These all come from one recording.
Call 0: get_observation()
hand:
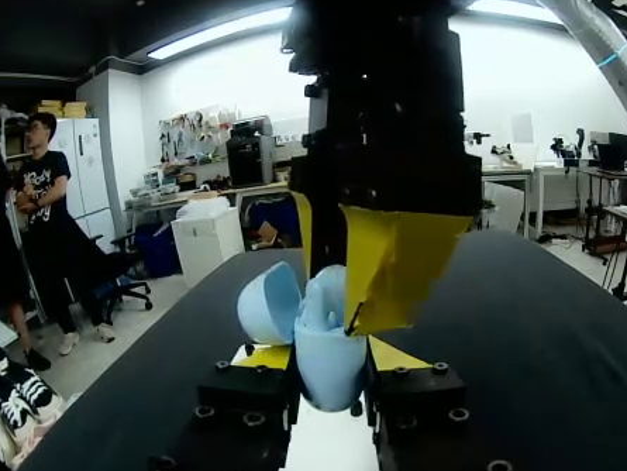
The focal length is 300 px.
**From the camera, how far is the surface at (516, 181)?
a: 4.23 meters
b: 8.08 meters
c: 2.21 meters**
c

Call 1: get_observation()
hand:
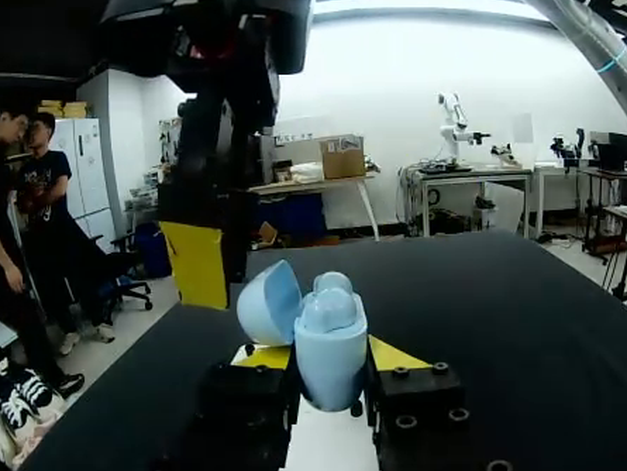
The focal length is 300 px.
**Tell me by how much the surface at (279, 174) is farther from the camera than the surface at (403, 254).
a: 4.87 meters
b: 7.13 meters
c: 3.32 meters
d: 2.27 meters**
d

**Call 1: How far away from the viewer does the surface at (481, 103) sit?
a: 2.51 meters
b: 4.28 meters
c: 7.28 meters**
a

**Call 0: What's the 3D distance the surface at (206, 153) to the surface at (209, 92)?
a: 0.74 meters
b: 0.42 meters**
a

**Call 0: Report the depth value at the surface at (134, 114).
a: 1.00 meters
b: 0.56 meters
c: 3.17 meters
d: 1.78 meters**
c

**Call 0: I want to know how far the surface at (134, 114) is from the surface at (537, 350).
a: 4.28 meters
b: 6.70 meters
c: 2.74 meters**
a

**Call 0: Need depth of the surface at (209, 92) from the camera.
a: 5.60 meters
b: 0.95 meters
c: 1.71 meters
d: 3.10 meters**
d

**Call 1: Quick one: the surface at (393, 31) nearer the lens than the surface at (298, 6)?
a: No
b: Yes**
a

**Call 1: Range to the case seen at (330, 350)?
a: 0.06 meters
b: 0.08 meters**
b

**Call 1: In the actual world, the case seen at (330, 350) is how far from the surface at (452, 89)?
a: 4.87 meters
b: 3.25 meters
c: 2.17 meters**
b

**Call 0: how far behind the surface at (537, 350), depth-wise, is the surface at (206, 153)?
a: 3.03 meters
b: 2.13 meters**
a

